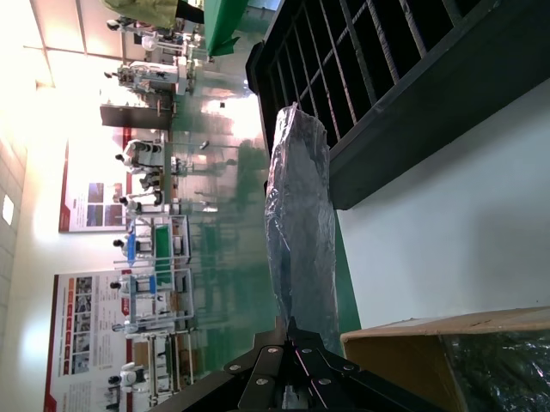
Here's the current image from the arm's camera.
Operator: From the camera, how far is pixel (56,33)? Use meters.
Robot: 5.85
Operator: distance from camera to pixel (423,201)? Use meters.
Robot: 0.48
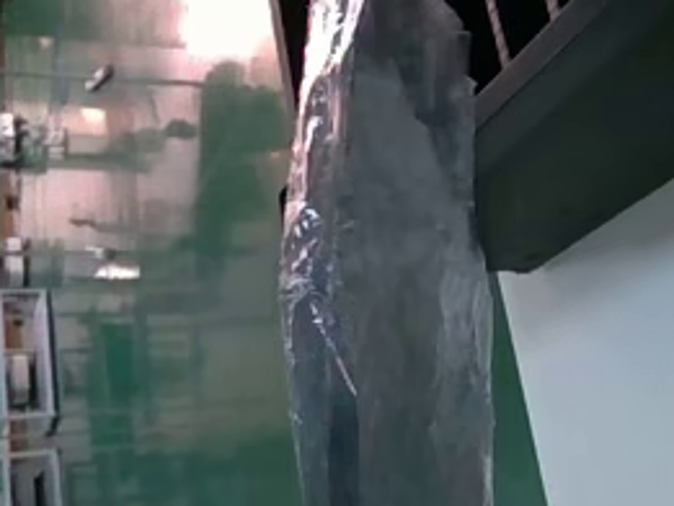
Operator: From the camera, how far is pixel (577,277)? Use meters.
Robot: 0.60
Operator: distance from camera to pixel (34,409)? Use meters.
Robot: 6.04
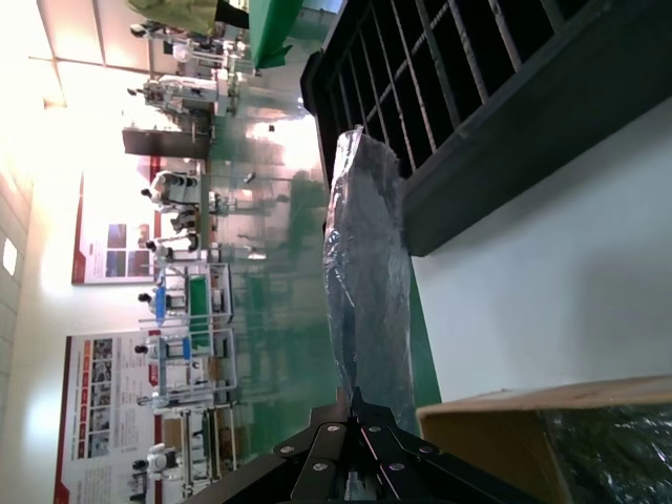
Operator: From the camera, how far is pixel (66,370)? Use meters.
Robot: 5.96
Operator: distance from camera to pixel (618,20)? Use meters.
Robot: 0.26
